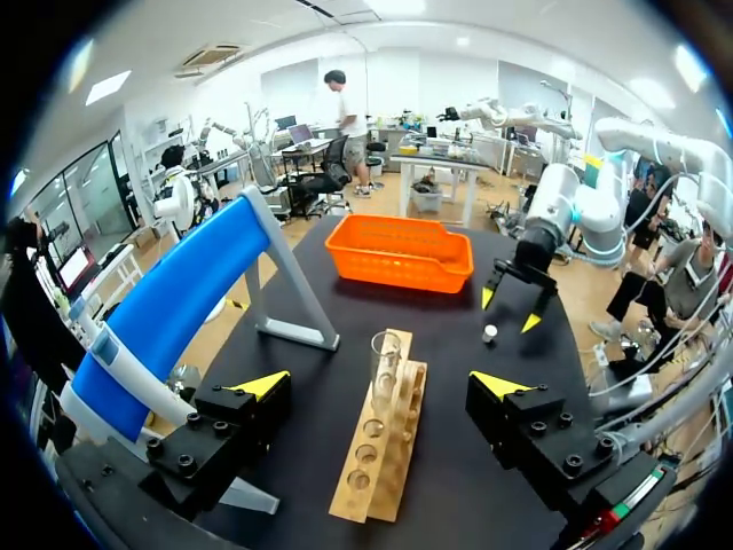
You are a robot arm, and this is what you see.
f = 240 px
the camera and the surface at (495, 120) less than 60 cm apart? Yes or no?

No.

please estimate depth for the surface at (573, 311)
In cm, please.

142 cm.

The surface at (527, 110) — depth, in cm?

102 cm.

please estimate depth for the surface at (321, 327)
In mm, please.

368 mm.

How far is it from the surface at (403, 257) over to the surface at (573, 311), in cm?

177 cm.

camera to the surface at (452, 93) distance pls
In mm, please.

3425 mm.

